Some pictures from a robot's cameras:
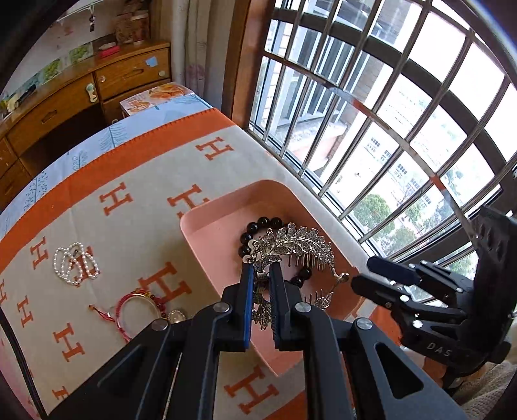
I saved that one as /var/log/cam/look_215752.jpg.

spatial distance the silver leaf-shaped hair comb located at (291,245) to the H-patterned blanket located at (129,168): 11 inches
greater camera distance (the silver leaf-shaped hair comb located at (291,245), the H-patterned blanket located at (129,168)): the H-patterned blanket
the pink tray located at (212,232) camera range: 9 inches
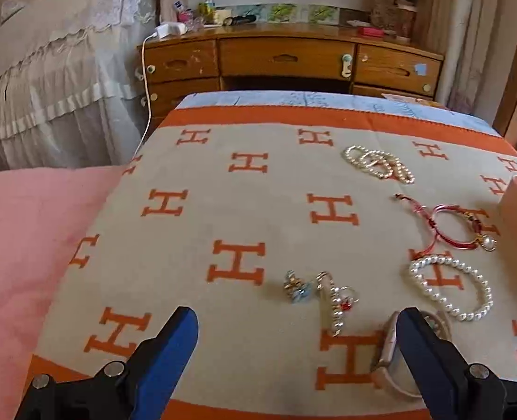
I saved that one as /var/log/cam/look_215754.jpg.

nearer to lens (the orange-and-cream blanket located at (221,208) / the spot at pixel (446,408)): the spot at pixel (446,408)
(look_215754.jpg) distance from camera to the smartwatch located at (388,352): 6 inches
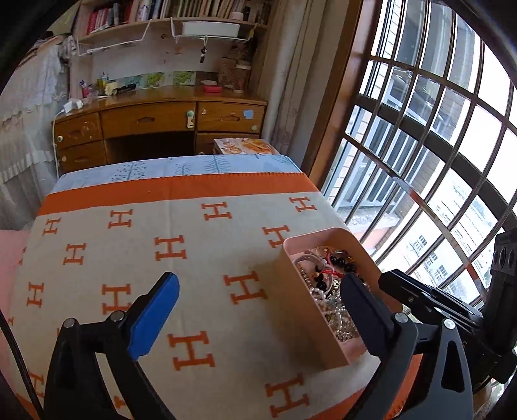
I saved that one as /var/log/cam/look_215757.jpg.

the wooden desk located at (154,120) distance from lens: 30 inches
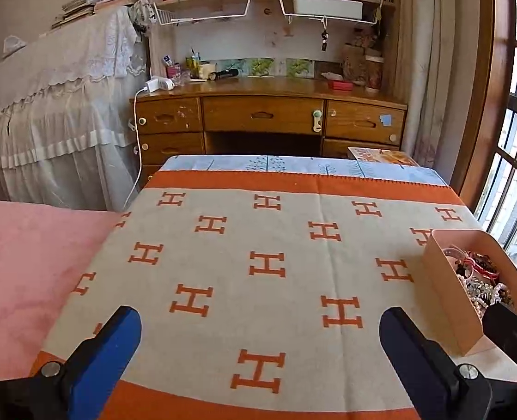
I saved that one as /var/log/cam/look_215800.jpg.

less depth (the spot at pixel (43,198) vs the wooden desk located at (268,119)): the wooden desk located at (268,119)
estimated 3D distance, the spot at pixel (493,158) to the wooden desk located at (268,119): 35 inches
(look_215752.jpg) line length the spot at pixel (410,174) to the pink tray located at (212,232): 20 inches
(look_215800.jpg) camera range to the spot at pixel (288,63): 57 inches
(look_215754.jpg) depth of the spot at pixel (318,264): 9 inches
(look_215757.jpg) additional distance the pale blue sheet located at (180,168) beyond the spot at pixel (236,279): 7 inches
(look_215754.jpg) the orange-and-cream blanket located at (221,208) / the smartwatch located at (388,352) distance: 8 inches
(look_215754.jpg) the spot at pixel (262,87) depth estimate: 42 inches
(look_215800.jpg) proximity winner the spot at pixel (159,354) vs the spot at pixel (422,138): the spot at pixel (159,354)
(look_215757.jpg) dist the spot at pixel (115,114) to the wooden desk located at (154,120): 8 inches
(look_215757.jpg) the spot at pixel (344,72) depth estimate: 22 inches
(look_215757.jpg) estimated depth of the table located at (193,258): 10 inches
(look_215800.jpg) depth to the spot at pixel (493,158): 29 inches
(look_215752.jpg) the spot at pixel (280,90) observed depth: 24 inches
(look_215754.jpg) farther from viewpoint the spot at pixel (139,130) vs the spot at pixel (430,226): the spot at pixel (139,130)
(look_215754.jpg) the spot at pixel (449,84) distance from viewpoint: 33 inches
